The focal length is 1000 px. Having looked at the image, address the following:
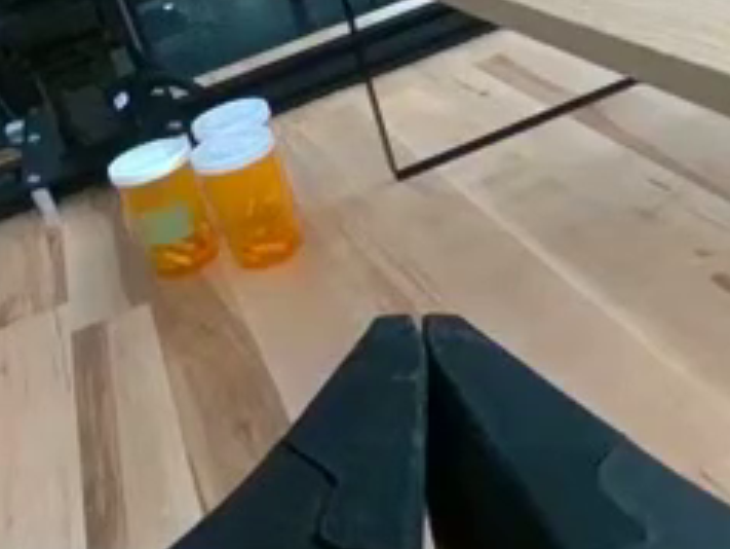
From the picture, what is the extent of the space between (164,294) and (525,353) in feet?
0.719

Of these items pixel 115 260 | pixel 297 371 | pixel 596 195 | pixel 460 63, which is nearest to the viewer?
pixel 297 371

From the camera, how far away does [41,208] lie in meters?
0.692

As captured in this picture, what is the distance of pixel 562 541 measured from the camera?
62mm

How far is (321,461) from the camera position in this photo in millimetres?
72

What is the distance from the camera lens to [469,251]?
0.487 m

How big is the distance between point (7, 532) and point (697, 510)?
0.382 meters

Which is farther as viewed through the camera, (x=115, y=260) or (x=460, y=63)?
(x=460, y=63)

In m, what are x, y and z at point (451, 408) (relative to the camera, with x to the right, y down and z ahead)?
(0.007, 0.011, 0.085)

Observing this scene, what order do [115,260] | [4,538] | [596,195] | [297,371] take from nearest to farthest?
1. [4,538]
2. [297,371]
3. [596,195]
4. [115,260]

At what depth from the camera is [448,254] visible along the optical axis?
1.608 feet

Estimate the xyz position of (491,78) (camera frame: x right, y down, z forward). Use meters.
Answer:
(0.086, -0.135, 0.676)

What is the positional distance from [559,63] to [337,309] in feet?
0.933

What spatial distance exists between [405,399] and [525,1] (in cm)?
25.6

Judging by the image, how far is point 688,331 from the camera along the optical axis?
0.381 metres

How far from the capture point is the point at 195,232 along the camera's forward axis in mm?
543

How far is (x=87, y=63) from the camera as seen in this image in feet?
2.288

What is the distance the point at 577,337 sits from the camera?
1.302ft

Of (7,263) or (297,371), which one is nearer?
(297,371)

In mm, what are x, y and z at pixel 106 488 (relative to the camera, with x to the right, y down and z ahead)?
(-104, 85, 406)

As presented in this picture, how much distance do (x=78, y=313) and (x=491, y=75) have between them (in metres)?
0.320

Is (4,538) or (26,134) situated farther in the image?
(26,134)
